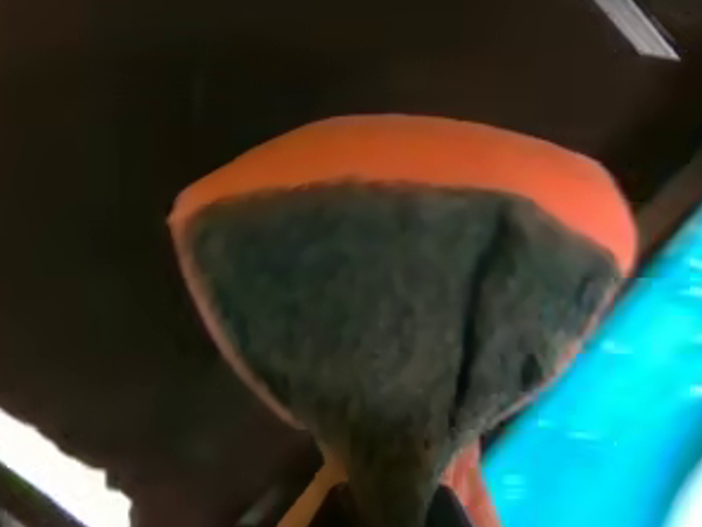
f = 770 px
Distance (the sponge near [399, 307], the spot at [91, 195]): 18 centimetres
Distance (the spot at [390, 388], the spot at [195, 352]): 18 centimetres
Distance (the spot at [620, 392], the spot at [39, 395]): 19 centimetres
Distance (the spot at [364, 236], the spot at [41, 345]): 20 centimetres
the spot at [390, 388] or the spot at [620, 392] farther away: The spot at [620, 392]
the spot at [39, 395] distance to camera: 25 centimetres
